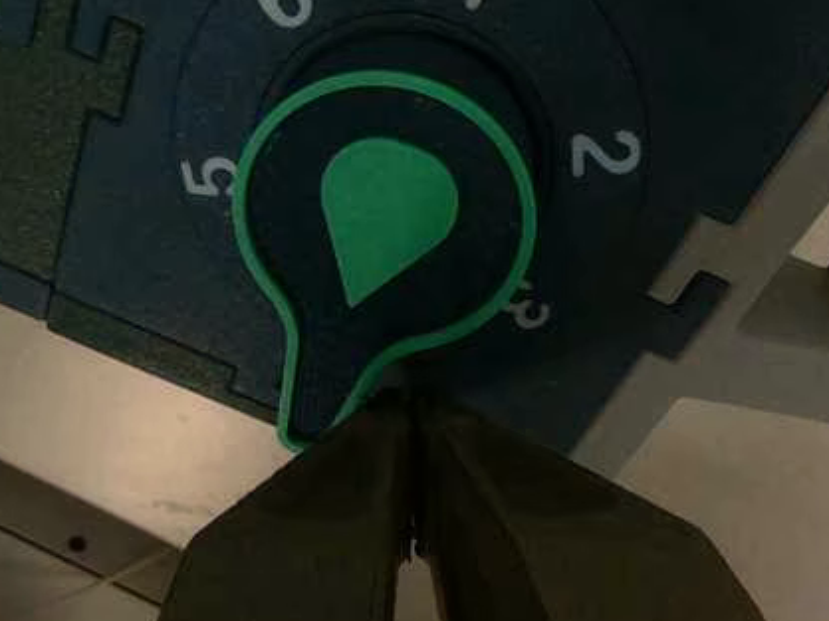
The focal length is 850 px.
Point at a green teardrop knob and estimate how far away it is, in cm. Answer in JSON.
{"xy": [383, 233], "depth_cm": 11.5}
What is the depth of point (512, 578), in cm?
8.0
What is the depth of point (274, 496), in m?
0.094
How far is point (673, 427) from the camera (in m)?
0.252
